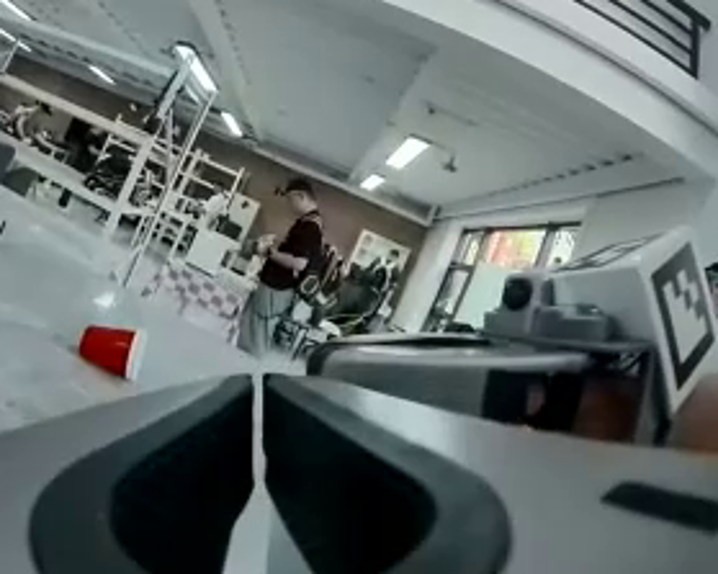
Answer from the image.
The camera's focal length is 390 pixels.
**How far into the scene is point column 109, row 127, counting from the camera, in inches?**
Approx. 68 in

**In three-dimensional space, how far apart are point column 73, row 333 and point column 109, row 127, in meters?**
Approx. 1.81 m

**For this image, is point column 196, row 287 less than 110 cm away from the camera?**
No

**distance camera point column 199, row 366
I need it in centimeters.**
Approx. 69 cm

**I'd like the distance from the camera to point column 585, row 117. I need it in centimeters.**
Approx. 218 cm

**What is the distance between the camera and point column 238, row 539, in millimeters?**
Approx. 367 mm

